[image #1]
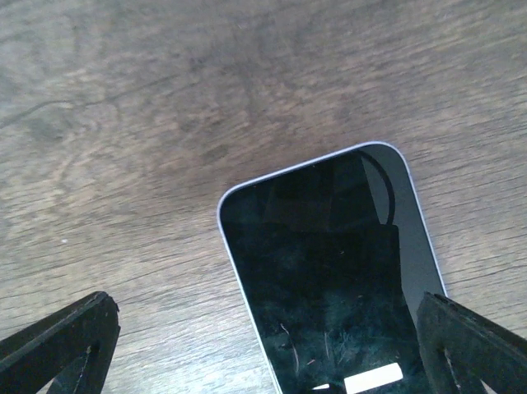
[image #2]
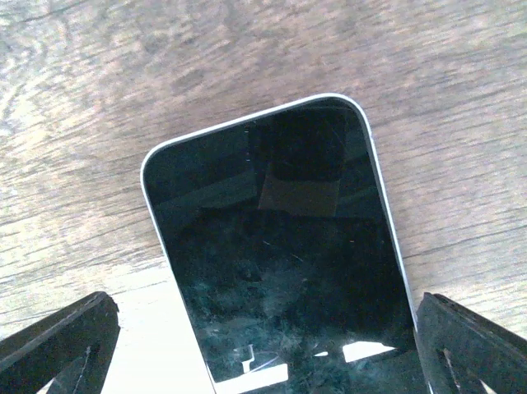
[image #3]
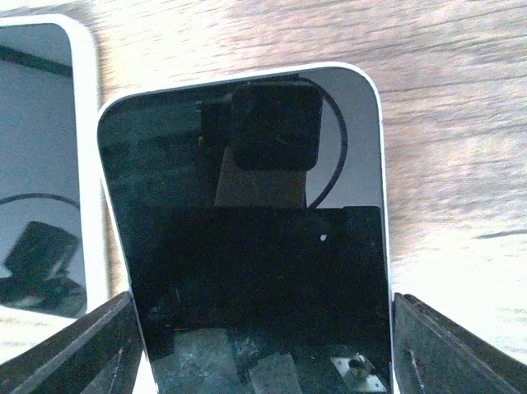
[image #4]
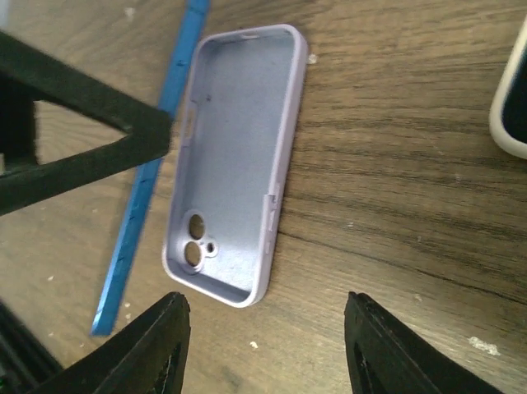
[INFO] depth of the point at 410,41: 5 inches
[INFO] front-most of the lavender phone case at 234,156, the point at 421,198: The point at 421,198
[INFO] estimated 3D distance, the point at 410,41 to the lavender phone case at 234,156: 4 inches
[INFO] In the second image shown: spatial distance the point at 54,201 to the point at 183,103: 2 inches
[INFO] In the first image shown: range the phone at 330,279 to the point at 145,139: 4 inches
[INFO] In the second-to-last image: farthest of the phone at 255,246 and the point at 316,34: The point at 316,34
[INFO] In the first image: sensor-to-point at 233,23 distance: 5 inches
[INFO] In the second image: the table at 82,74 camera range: 4 inches
